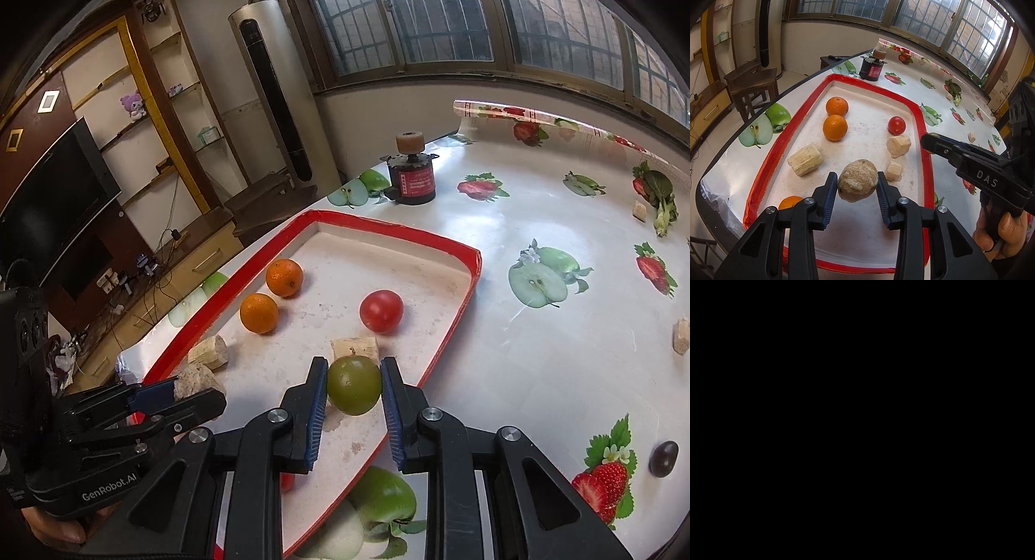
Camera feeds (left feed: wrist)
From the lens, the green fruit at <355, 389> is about 4 in away.
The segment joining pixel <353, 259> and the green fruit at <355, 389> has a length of 7 in.
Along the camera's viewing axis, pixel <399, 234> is 10 in out.
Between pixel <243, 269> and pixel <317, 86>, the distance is 79 in.
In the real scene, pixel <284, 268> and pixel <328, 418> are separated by 5 in, point to point.
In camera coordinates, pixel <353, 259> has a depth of 10 in.
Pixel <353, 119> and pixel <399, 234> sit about 70 in from each other.
